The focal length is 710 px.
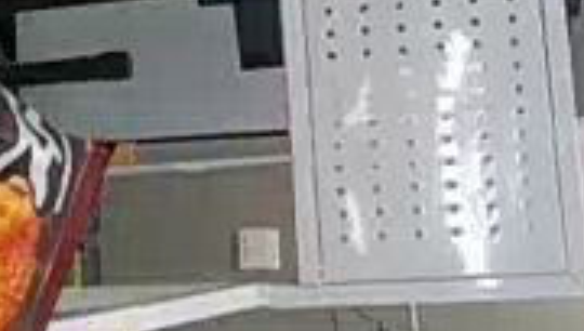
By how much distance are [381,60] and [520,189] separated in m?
0.126

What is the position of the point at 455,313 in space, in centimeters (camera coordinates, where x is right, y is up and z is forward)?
(45.5, -42.3, 216.2)

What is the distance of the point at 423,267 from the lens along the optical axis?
505 mm

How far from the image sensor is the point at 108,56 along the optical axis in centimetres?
170.1

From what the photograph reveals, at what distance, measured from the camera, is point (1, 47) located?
2170 millimetres

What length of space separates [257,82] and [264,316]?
71.5 cm

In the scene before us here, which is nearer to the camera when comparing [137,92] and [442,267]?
[442,267]

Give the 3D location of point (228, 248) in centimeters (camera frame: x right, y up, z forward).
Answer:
(-20.0, -25.2, 216.5)

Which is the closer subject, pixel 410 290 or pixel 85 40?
pixel 410 290

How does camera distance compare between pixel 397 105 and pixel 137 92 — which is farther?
pixel 137 92

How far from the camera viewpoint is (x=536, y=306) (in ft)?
7.112

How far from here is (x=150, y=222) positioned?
2.168 m

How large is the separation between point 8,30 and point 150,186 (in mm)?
692

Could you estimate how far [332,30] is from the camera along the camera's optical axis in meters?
0.513

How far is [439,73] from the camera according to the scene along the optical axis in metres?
0.512

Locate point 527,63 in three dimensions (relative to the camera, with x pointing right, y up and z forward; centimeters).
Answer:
(15.6, 7.0, 51.1)

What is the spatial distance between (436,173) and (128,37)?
1869mm

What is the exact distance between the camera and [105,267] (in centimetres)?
216.1

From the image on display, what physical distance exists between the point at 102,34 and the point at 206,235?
0.733 metres

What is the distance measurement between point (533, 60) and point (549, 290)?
153 mm

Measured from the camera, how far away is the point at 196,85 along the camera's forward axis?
221.5cm
